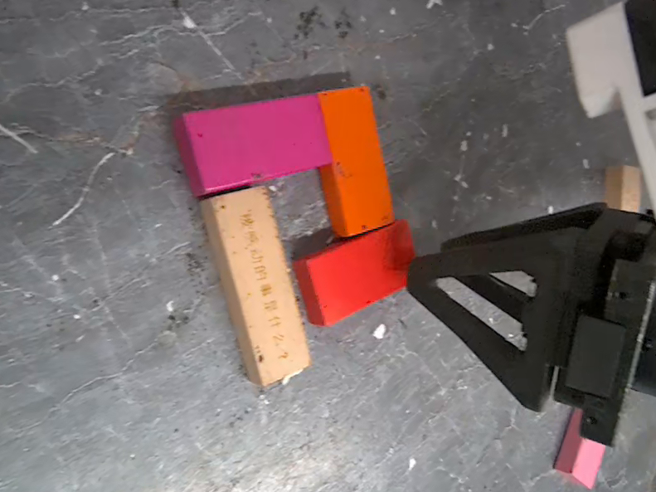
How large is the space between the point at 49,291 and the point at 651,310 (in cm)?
21.6

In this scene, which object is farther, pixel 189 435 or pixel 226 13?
pixel 226 13

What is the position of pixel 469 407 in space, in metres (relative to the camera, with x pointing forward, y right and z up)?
(0.313, 0.084, -0.089)

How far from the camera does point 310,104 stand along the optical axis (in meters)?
0.250

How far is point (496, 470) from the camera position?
1.059 ft

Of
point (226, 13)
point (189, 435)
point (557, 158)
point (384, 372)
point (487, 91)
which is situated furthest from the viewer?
point (557, 158)

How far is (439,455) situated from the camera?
0.981 ft

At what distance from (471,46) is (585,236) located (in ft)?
0.549

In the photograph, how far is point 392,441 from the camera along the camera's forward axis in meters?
0.282

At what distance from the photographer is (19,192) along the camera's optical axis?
20.5cm

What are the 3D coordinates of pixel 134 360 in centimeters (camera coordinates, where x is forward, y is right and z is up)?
(22.0, -7.4, -4.2)

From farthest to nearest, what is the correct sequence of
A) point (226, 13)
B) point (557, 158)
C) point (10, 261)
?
point (557, 158), point (226, 13), point (10, 261)

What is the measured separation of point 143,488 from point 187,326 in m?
0.062

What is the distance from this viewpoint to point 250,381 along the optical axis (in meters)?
0.242

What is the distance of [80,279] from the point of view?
21.2cm

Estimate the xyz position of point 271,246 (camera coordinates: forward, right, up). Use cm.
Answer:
(23.6, -2.2, -0.1)

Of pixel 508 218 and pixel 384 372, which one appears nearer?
pixel 384 372

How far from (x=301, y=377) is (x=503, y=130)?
0.617ft

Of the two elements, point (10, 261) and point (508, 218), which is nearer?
point (10, 261)

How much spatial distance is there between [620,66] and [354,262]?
127 mm

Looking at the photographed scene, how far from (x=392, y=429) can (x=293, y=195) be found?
0.123 m

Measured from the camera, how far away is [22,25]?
210mm

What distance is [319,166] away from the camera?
25.1cm
